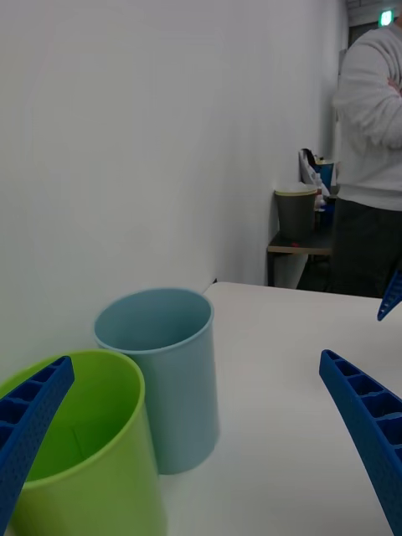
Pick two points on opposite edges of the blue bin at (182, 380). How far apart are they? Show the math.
Real size ~ 26.2 cm
Opposite edges: (139, 292), (214, 447)
Size in pixels = sqrt((214 - 139)**2 + (447 - 292)**2) = 172 px
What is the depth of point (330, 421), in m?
0.524
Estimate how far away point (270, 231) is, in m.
1.653
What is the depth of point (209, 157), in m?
0.926
